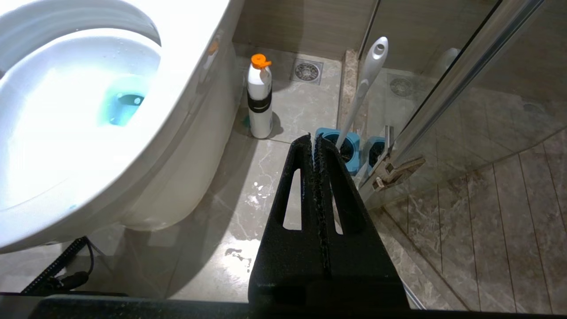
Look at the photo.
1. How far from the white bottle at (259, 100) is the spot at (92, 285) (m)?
About 0.569 metres
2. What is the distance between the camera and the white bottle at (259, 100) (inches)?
About 26.6 inches
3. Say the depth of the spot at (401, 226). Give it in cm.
About 70.4 centimetres
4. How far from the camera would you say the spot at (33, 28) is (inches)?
About 19.2 inches
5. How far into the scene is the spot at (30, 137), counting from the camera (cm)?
About 49.3 centimetres
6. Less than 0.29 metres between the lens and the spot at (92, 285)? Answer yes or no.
No
